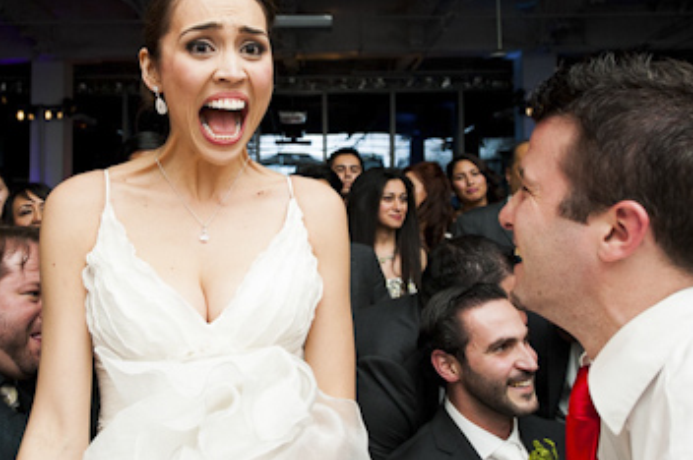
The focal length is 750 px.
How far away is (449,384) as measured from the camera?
2.49 metres

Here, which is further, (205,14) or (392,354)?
(392,354)

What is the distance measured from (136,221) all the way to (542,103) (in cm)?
77

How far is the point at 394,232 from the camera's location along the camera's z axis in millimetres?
4403

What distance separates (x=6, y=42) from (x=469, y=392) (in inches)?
443

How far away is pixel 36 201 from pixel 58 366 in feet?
10.3

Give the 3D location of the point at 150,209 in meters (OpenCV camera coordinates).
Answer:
(-0.39, -0.04, 1.44)

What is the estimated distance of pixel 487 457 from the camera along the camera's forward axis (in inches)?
95.3

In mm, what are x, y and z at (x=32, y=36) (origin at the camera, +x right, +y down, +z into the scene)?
(-4755, -2928, 10721)

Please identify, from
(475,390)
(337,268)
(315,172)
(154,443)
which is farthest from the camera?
(315,172)

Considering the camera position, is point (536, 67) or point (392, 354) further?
point (536, 67)

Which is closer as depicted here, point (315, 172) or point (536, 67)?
point (315, 172)

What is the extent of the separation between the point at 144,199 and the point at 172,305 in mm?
246

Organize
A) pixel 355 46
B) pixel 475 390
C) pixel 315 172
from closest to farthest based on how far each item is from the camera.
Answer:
pixel 475 390 < pixel 315 172 < pixel 355 46

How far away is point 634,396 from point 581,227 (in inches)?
9.6

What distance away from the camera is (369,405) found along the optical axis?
8.25ft

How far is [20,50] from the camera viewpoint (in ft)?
37.7

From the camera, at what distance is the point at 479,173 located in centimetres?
567

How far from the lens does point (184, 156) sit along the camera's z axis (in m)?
1.48

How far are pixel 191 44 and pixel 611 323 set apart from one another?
863 millimetres

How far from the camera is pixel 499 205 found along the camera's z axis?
4.25m

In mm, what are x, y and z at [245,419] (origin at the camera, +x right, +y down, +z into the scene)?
(-165, 304, 1222)

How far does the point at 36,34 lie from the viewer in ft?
35.6
